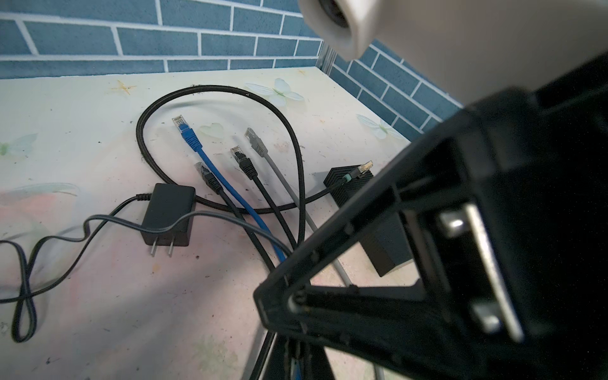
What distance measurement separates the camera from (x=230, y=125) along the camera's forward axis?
0.325 meters

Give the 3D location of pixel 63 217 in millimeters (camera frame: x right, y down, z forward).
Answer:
(-203, 7, 186)

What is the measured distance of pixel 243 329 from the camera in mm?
177

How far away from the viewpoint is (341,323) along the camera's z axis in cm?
6.9

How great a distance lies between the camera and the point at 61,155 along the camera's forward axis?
0.716 feet

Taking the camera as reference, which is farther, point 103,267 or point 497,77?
point 103,267

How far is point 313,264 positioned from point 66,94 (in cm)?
38.4

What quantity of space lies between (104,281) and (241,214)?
12.2cm

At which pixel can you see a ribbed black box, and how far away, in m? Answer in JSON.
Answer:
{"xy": [336, 175], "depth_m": 0.287}

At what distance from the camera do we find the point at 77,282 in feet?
0.533

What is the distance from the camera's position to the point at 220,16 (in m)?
0.380

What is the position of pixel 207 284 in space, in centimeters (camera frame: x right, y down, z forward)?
(-7.8, 6.4, 18.9)

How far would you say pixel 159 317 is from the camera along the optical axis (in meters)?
0.165

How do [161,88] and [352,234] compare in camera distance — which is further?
[161,88]

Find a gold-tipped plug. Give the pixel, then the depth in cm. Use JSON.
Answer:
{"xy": [363, 167], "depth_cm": 28.0}

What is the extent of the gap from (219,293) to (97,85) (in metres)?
0.323

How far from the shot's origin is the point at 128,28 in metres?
0.314

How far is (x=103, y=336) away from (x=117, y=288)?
0.032m

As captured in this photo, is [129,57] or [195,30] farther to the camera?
[195,30]
